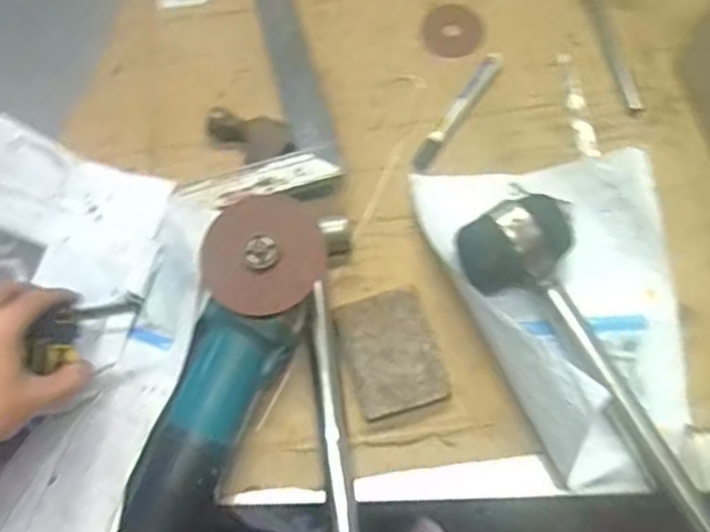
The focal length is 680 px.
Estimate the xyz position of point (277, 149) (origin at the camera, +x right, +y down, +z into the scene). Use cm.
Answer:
(-7.1, -10.7, 62.7)

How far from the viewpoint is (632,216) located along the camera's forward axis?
0.57m

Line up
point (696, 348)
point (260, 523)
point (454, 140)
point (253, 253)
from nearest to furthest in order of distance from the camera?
point (253, 253) < point (696, 348) < point (454, 140) < point (260, 523)

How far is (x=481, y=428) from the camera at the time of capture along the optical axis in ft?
1.80

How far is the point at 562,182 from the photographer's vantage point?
61.1 cm

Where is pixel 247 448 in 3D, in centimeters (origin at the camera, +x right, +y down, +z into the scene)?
(-8.6, 14.6, 54.6)

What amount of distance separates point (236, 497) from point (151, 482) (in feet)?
0.23

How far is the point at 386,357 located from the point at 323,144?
0.656 ft

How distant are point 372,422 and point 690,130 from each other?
398 mm

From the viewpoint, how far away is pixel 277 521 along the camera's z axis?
1.28 meters

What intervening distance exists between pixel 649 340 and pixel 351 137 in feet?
1.03

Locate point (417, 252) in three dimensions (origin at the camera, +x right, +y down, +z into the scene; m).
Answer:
(0.056, -0.012, 0.614)

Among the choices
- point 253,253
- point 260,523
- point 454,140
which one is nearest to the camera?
point 253,253

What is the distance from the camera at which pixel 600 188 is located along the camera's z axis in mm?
581

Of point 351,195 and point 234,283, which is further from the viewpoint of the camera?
point 351,195

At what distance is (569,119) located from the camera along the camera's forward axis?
2.109ft

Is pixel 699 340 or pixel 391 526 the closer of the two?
pixel 699 340

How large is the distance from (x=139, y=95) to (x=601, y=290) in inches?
18.61

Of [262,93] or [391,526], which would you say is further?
[391,526]

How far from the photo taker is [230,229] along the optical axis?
0.54 meters

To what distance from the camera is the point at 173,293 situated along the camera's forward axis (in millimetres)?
563

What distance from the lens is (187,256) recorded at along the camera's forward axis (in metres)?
0.56

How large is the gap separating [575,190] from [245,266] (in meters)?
0.29
